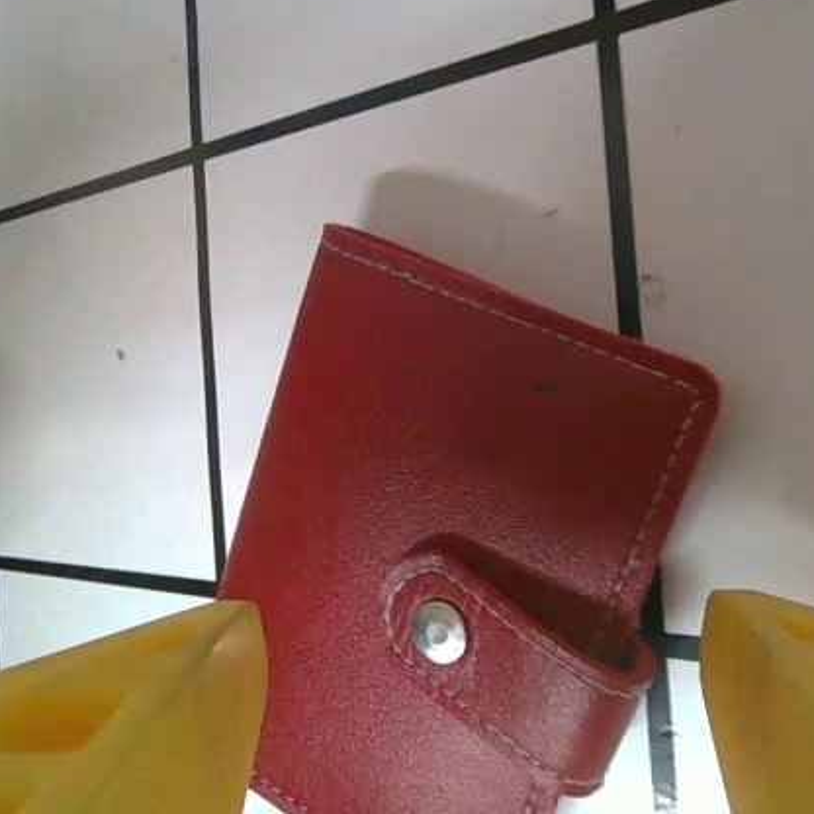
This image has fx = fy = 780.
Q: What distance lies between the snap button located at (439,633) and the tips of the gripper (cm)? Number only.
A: 2.8
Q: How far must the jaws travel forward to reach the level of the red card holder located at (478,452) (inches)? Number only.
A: 1.3
